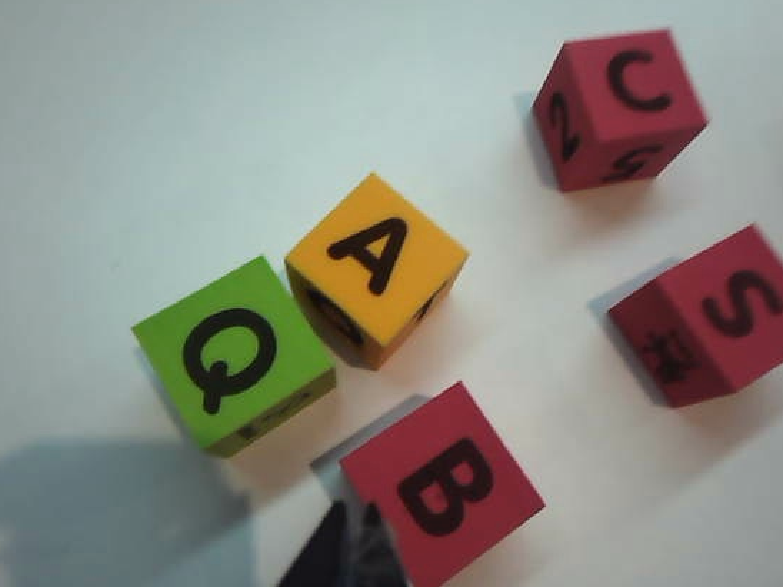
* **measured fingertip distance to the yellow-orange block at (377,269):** 149 millimetres
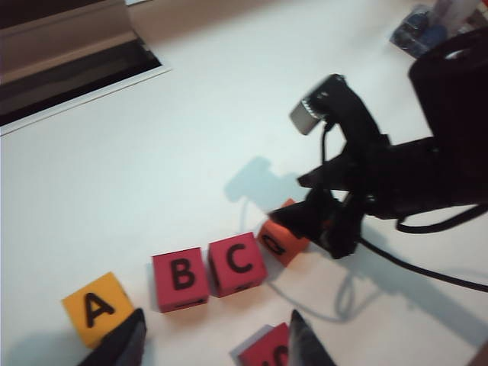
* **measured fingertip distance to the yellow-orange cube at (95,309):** 279 millimetres
